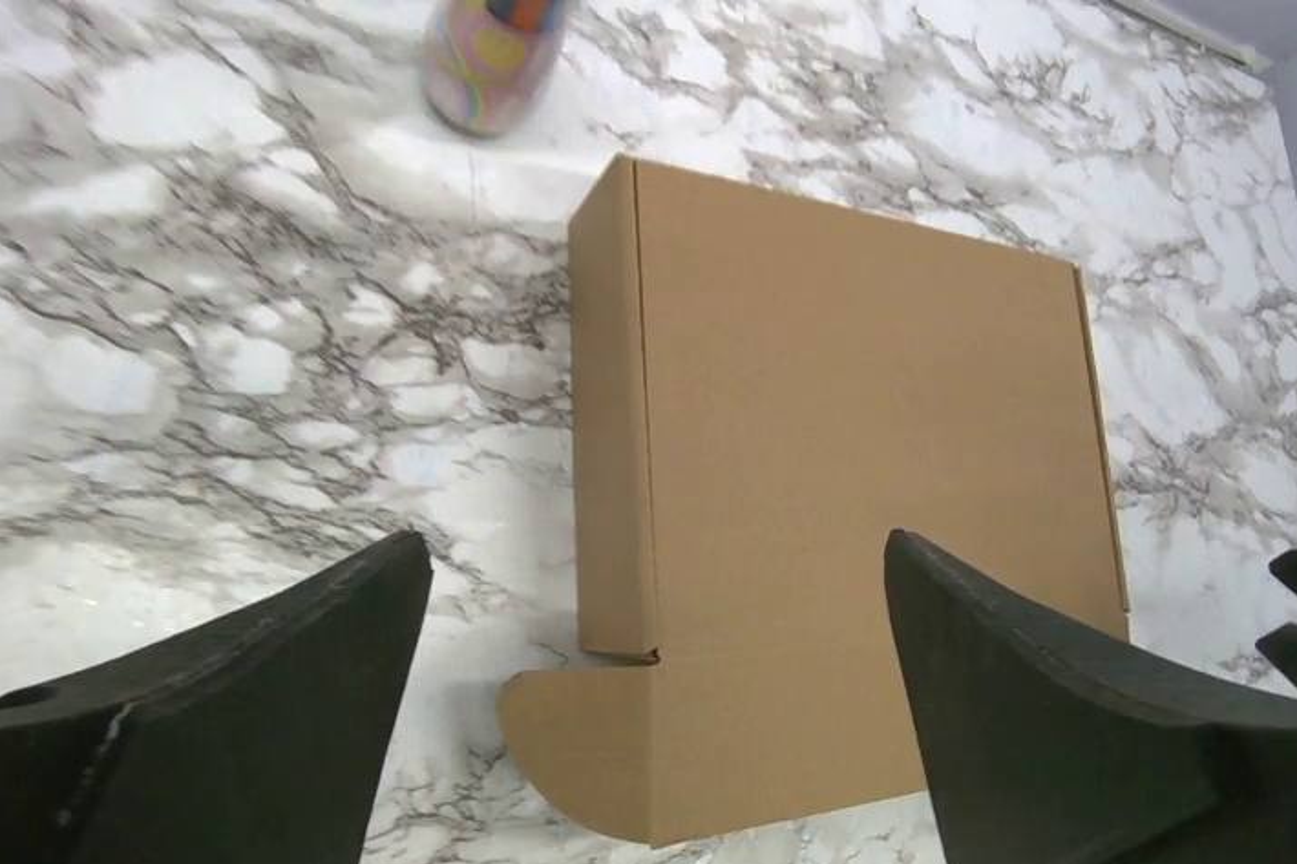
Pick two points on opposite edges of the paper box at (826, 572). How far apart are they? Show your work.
Actual size ~ 24.6 cm
Edges: (790, 817), (880, 217)
Apparent size = sqrt((880 - 790)**2 + (817 - 217)**2) = 607 px
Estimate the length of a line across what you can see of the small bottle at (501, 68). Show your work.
Actual size ~ 5.1 cm
Edges: (424, 68), (554, 68)
Apparent size = 554 - 424 = 130 px
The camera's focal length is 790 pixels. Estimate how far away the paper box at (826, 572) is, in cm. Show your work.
Depth = focal length * actual size / apparent size = 790 * 24.6 / 607 = 32.0 cm
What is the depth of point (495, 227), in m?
0.328
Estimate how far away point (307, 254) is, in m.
0.290
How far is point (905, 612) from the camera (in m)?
0.136
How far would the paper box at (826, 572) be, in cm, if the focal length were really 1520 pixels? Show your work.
Depth = focal length * actual size / apparent size = 1520 * 24.6 / 607 = 61.6 cm
